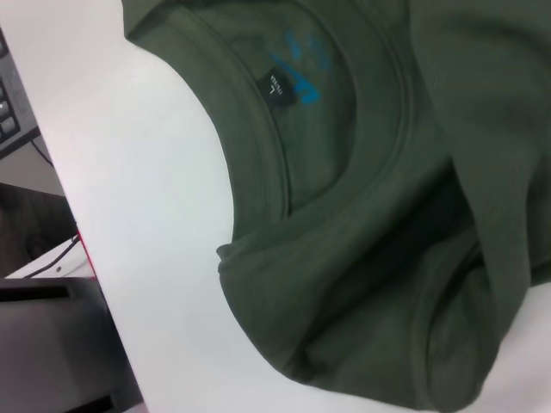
1. camera to the point at (x=287, y=399) distance pls
Measure in centimeters.
about 24.5 cm
2. What's the distance to the point at (x=392, y=372) from the camera position in centimeters?
about 22.0 cm
3. The point at (x=417, y=92) or the point at (x=162, y=87), which one's closer?
the point at (x=417, y=92)
